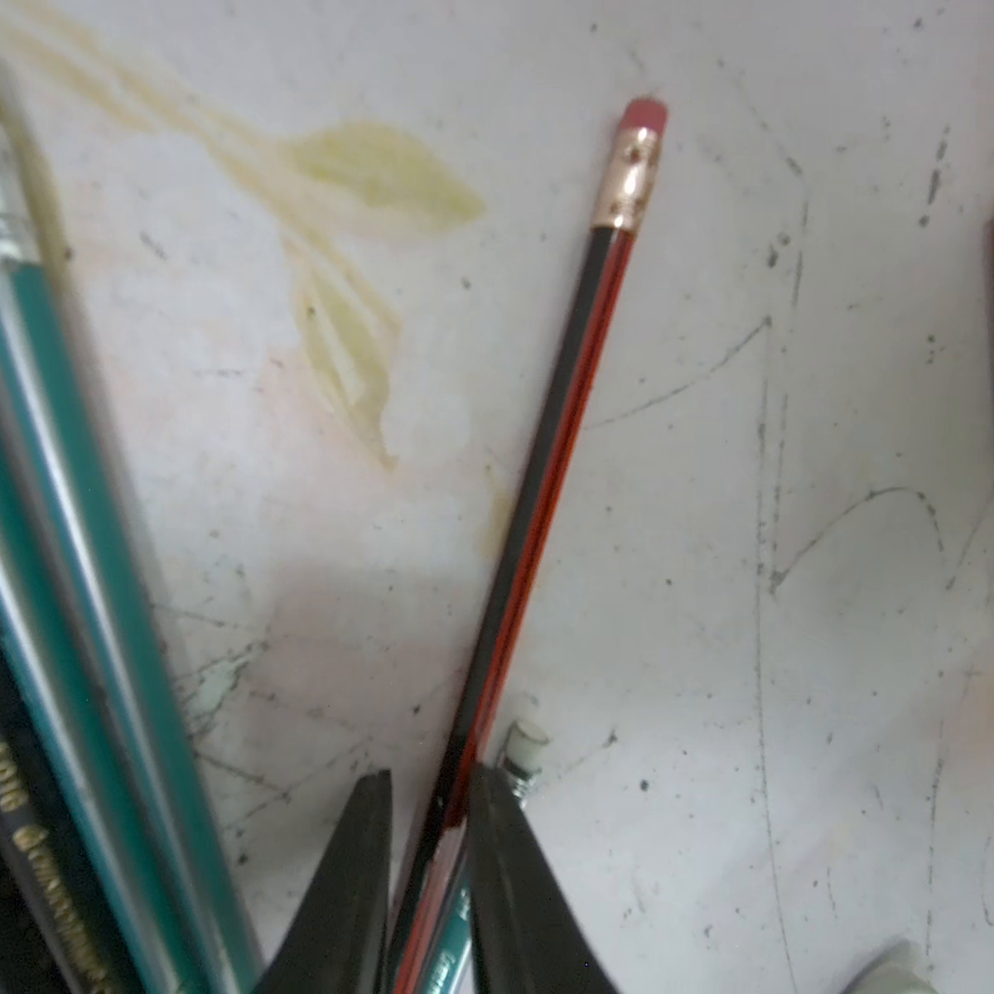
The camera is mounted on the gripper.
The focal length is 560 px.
How far are the gripper fingertips from the red-and-black pencil at x=637, y=147?
1. 109 millimetres
2. 66 millimetres
1
